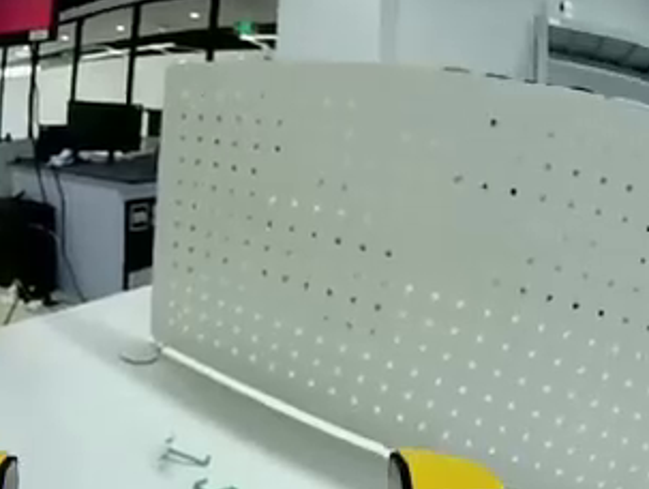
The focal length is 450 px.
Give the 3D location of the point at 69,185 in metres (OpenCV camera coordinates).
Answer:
(-1.431, -0.347, 2.265)

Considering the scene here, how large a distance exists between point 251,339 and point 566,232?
1.132 ft

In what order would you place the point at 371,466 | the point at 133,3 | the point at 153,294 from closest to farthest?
the point at 371,466 → the point at 153,294 → the point at 133,3

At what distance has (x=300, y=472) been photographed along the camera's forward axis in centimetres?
39.3

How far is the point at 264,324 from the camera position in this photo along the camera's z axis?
485 millimetres

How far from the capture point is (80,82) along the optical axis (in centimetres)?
454.3

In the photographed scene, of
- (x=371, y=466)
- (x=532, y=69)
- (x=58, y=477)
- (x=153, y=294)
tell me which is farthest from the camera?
(x=532, y=69)

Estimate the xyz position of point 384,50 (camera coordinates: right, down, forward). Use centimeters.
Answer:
(41.9, -116.6, 259.4)

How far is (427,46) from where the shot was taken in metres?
2.632

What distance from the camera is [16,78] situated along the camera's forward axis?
4.472m

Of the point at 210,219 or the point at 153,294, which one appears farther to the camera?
the point at 153,294

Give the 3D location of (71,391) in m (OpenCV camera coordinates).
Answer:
(-0.274, 0.168, 0.429)

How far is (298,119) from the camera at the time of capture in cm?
43.0

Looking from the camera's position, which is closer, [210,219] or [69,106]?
[210,219]

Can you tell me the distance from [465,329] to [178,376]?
34.0 centimetres

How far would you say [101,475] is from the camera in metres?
0.323

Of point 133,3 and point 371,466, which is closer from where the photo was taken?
point 371,466

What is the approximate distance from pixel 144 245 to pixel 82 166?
2.453 feet

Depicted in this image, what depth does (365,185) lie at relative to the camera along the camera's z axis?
41.3 cm

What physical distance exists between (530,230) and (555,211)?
0.028 m

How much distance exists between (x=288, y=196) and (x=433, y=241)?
5.97 inches

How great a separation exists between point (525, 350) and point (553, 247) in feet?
0.298

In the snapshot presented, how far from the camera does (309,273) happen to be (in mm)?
452
